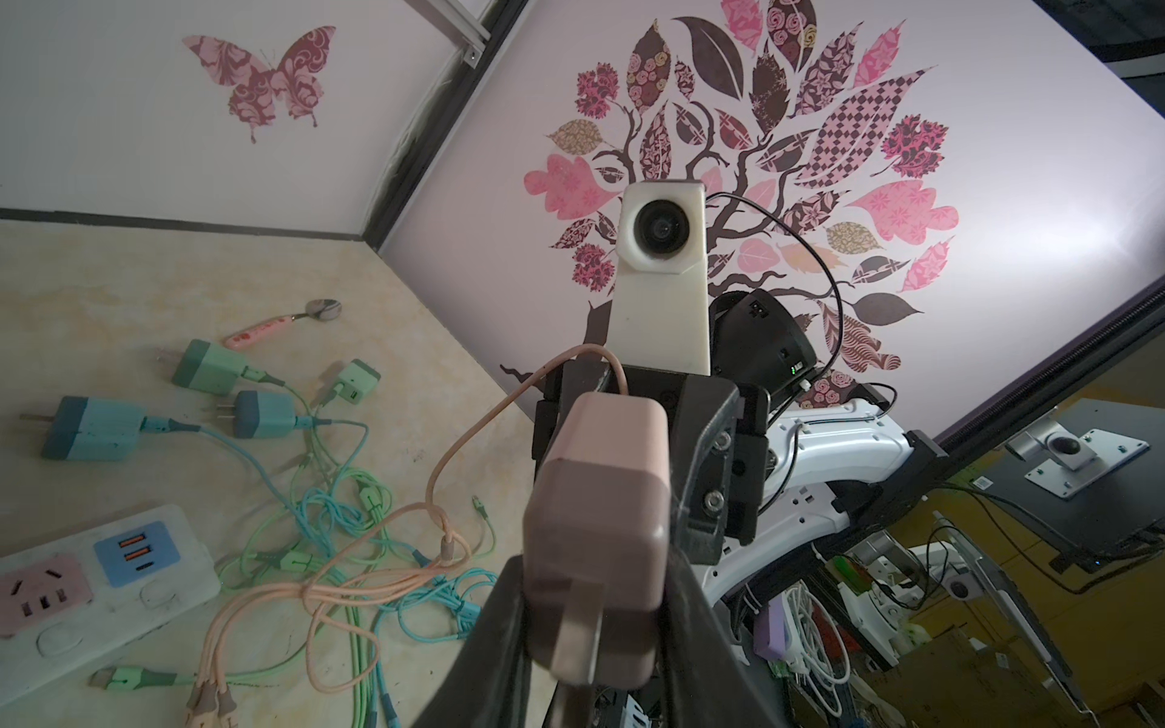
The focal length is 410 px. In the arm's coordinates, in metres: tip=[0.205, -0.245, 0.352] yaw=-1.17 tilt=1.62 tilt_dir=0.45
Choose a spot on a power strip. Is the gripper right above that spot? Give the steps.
Power strip: pixel (103, 585)
Spot straight below the gripper: (587, 578)
Offset right in the image ≈ -0.150 m
Offset up in the image ≈ 0.115 m
Image right, in the arm's axes = (cos(yaw), sin(yaw)) = (cos(-1.17), sin(-1.17)) = (0.390, -0.921)
Image up, in the arm's axes = (-sin(yaw), cos(yaw)) = (0.921, 0.390)
Move = offset right × image right + offset up × image up = -0.150 × (0.390, -0.921) + 0.115 × (0.921, 0.390) = (0.047, 0.183) m
New position = tip + move = (0.205, -0.245) + (0.047, 0.183) = (0.252, -0.062) m
Length of the move = √(0.047² + 0.183²) = 0.189 m
Lined up (within 0.02 m)? 0.189 ≥ 0.02, so no
